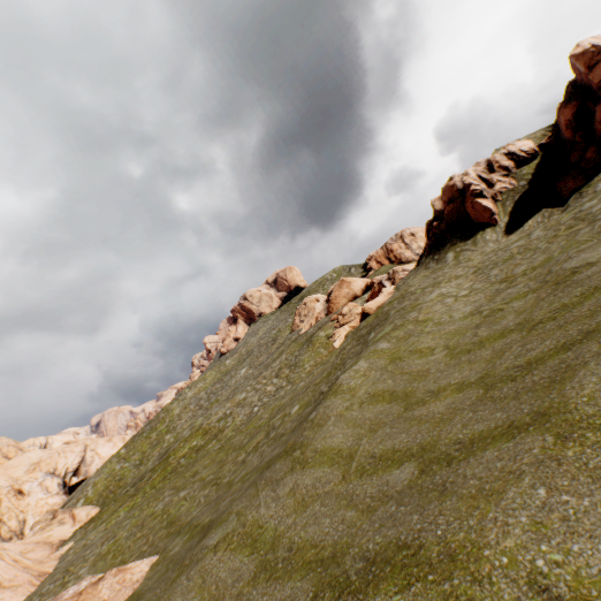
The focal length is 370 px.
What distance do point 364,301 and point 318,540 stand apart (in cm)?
5564

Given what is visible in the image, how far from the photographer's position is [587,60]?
22.9 meters

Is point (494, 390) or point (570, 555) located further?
point (494, 390)

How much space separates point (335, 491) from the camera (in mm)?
9567

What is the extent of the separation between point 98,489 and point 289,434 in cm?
6046

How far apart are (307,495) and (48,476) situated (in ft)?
278

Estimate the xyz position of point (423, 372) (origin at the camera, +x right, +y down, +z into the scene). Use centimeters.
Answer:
(451, 267, 1389)

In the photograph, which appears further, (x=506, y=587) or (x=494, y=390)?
(x=494, y=390)

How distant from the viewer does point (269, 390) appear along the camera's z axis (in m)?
48.6

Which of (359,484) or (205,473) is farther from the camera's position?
(205,473)

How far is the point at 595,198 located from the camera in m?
19.6

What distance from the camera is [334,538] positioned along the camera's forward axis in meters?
7.51

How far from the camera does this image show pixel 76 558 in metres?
26.6

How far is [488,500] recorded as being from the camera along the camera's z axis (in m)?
5.11

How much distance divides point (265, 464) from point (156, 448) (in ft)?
199

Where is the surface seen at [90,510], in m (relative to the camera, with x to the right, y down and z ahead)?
(-29.27, 29.21, 50.44)

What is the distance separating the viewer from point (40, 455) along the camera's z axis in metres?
76.9

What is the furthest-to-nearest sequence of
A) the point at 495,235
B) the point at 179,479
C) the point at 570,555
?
the point at 179,479
the point at 495,235
the point at 570,555

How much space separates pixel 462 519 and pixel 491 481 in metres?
0.76

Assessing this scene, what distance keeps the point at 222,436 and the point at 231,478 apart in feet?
71.4

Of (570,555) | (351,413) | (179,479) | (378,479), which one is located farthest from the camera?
(179,479)

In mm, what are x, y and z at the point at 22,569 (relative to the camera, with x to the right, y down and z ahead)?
(-22141, 21379, 28697)

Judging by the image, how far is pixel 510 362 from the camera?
10149mm
